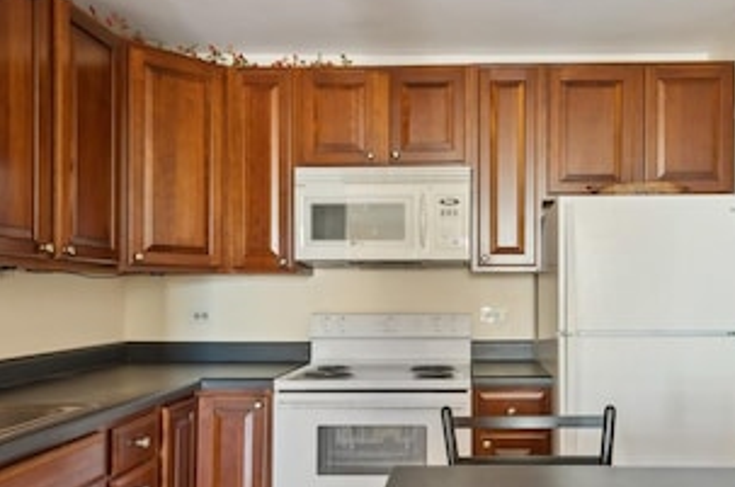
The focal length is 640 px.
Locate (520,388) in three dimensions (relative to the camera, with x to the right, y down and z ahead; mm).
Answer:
(621, 587, 2452)

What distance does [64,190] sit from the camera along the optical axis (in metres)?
2.35

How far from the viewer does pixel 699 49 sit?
2879 millimetres

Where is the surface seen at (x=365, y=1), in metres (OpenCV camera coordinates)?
(0.02, -0.92, 2.66)

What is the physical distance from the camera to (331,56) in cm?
318

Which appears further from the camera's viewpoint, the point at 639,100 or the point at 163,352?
the point at 163,352

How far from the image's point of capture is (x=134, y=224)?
2.76 meters

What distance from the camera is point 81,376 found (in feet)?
8.89

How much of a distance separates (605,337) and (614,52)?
57.4 inches

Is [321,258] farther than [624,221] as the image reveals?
Yes

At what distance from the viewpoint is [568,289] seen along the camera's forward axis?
222 centimetres

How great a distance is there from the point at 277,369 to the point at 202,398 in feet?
1.30

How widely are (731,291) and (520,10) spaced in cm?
137

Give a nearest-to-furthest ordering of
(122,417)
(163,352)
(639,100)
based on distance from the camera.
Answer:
(122,417)
(639,100)
(163,352)

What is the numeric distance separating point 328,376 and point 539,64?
64.9 inches

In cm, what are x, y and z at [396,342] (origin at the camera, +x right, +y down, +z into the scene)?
(16, 48, 302)

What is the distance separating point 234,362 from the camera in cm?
324

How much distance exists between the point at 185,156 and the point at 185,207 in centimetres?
21

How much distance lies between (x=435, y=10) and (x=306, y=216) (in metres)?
0.99

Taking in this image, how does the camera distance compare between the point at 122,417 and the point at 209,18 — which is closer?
the point at 122,417

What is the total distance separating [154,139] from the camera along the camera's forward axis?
9.35 feet

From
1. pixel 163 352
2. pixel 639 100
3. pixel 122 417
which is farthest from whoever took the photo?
pixel 163 352

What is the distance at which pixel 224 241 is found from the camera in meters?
2.94
